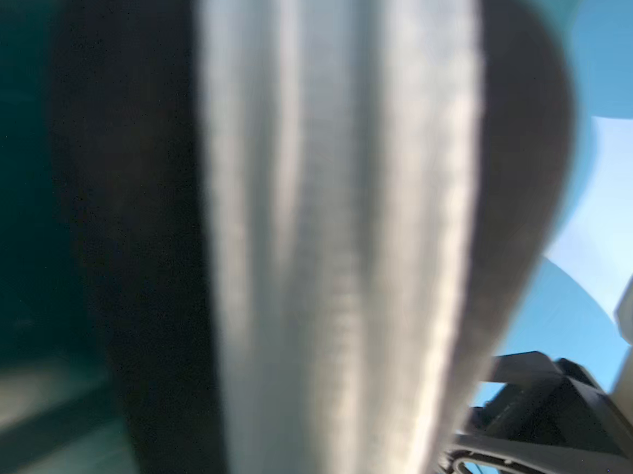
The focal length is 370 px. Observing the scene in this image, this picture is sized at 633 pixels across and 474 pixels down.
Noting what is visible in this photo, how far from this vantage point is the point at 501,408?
0.224 meters

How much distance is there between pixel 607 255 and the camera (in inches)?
24.76

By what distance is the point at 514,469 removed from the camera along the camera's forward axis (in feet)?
0.621

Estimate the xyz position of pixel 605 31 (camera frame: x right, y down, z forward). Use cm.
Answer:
(42.1, -28.5, 59.5)

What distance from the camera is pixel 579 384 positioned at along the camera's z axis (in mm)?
218

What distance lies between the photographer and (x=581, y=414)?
203mm

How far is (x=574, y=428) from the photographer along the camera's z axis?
0.667 feet

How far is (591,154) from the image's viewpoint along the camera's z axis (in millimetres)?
621

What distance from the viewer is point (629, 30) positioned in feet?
1.925

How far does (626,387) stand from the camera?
193 millimetres
